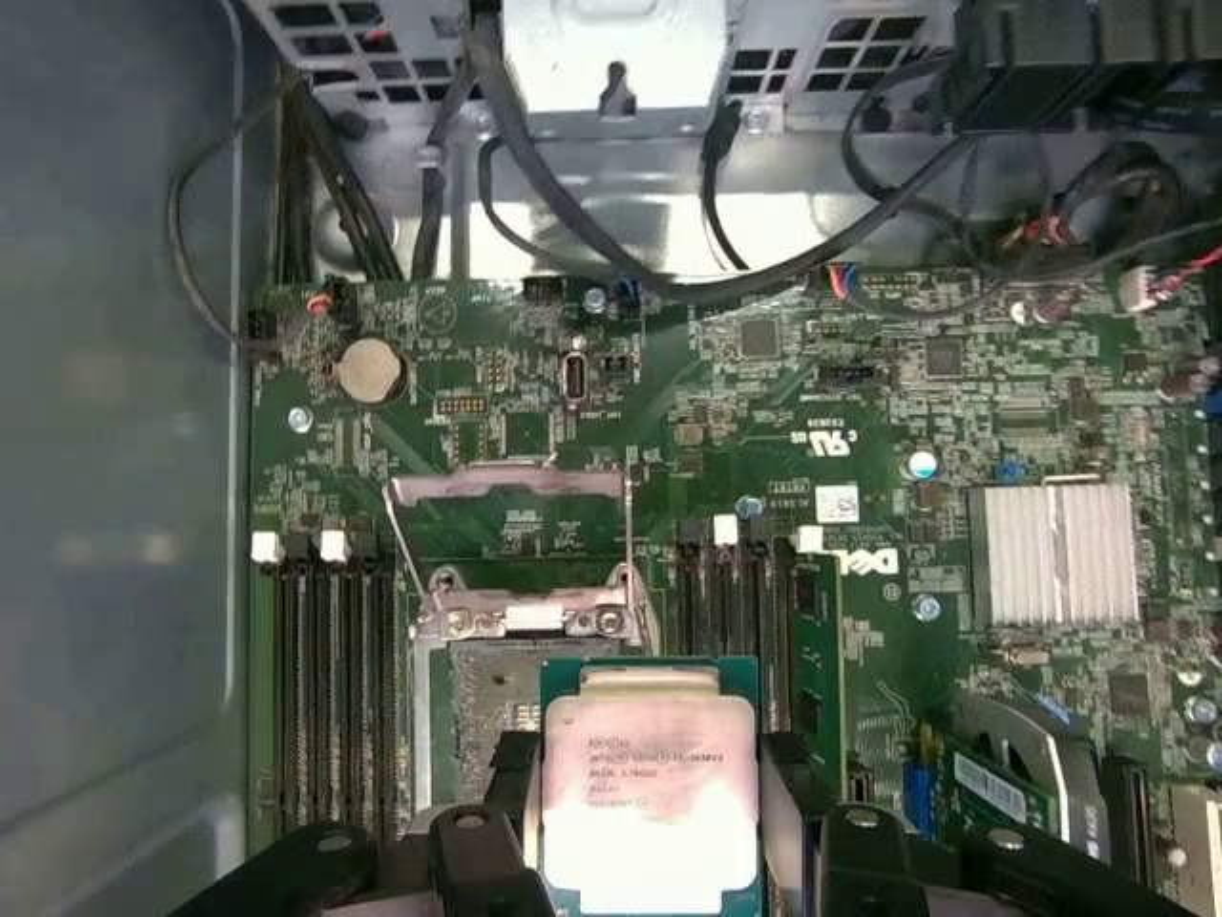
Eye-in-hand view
the finned silver heatsink at <1054, 549> measured width (cm)	4.6
point-to-point distance the green circuit board at <791, 405>–the finned silver heatsink at <1054, 549> (cm)	8.8
